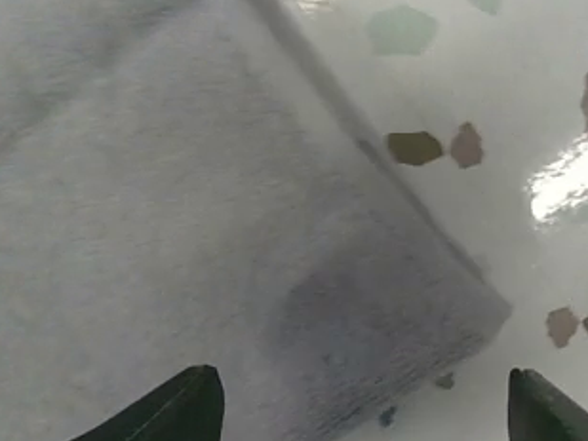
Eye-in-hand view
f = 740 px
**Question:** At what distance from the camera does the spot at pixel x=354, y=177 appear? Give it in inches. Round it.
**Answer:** 7

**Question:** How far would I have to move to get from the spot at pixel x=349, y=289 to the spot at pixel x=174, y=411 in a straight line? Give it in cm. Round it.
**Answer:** 7

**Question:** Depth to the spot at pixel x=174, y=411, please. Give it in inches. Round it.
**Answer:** 5

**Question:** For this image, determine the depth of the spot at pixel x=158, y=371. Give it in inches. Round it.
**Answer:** 8

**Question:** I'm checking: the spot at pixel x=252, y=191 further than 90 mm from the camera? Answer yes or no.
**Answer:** Yes.

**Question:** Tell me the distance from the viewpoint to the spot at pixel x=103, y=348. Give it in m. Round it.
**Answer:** 0.19

